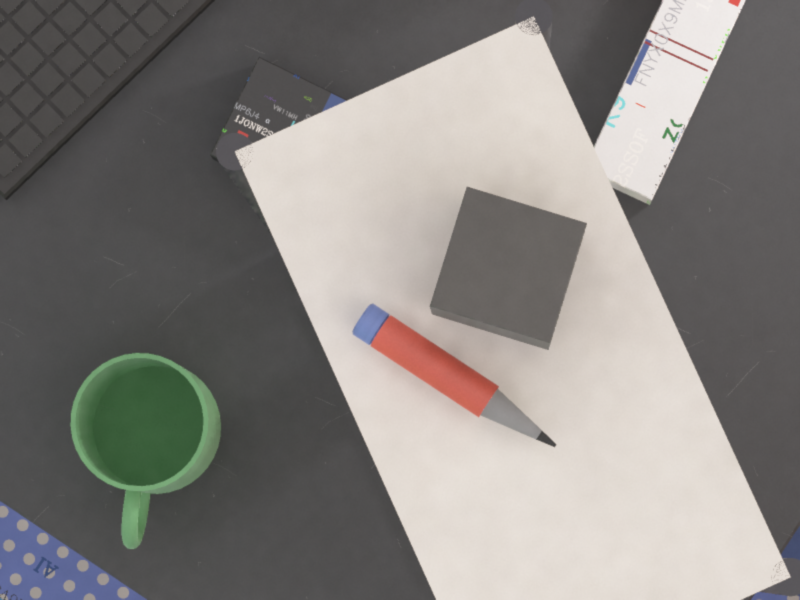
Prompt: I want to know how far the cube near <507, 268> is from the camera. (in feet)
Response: 5.6 feet.

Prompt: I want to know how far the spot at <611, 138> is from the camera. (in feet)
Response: 7.7 feet.

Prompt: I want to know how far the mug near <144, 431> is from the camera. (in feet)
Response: 7.8 feet.

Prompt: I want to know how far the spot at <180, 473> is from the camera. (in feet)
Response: 7.4 feet.

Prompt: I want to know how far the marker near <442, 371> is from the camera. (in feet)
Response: 5.7 feet.

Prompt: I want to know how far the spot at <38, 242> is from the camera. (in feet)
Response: 7.8 feet.

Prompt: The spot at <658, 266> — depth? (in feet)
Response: 7.8 feet.

